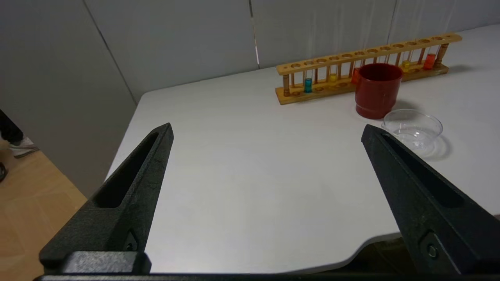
Need to know how long the red cup located at (379, 102) is before moving on. I need it in cm. Leave out the unit. 11.4
Which sits in front relative to the camera, the red cup located at (379, 102) or the wooden rack located at (290, 94)? red cup
